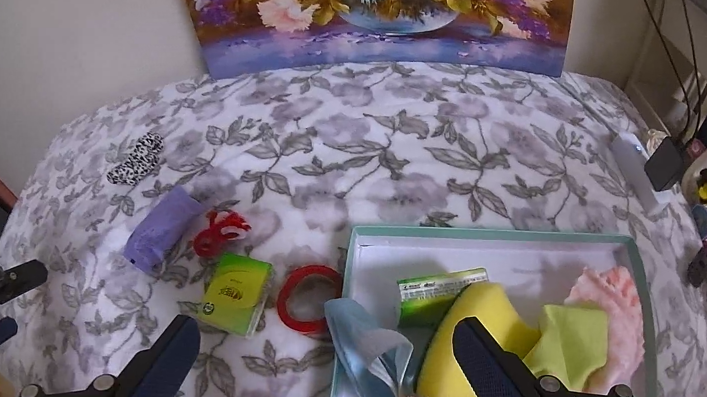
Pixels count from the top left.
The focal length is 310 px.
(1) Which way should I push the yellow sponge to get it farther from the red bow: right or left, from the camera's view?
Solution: right
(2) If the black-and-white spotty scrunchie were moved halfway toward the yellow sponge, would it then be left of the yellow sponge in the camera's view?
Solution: yes
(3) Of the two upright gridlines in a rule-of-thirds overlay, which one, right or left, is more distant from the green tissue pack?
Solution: right
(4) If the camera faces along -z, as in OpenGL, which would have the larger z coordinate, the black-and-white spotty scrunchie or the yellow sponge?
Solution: the yellow sponge
